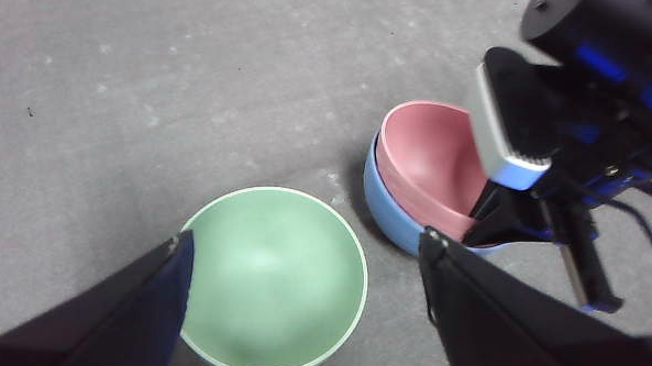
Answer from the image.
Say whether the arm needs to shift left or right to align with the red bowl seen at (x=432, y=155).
That's right.
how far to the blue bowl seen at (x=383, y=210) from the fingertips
29.7 cm in a straight line.
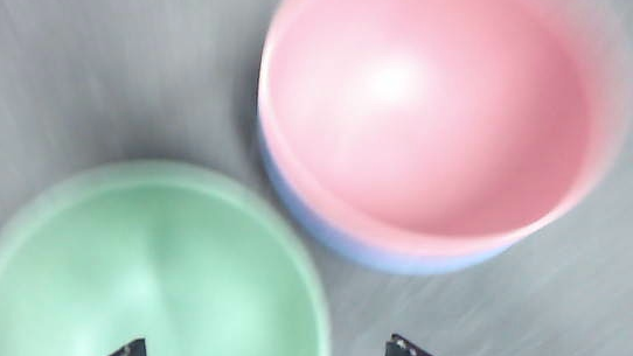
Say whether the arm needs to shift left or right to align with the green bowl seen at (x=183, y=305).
That's left.
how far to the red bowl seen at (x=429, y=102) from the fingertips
22.5 cm in a straight line.
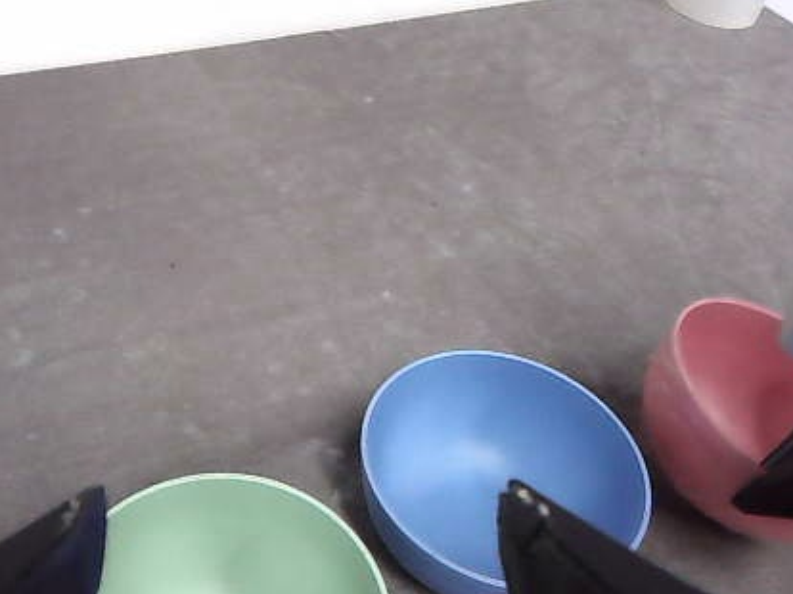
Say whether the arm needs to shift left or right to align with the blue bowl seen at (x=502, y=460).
That's right.
